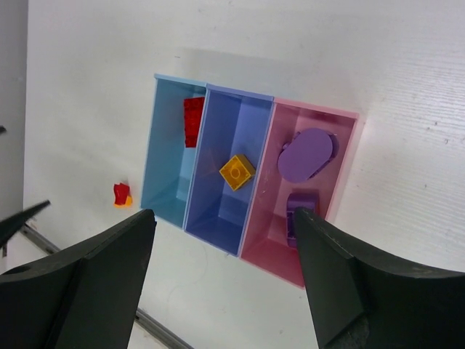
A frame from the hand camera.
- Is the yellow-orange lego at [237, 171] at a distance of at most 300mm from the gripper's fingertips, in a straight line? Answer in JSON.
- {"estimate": true}
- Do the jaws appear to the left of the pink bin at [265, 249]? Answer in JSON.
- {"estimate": true}
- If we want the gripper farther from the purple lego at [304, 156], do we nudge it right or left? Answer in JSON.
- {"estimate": "left"}
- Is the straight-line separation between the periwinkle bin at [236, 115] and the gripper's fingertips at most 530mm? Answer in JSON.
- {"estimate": true}
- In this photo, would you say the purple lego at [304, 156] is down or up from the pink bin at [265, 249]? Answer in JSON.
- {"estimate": "up"}
